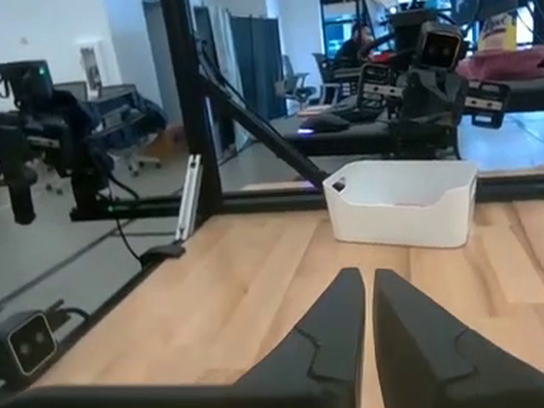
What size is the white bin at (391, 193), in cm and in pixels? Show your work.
Real size ≈ 18.5 cm
Edge pixels: (327, 204), (474, 204)
Apparent size = 474 - 327 = 147 px
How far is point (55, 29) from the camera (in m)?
4.607
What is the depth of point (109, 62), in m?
4.852
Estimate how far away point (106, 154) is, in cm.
84.6
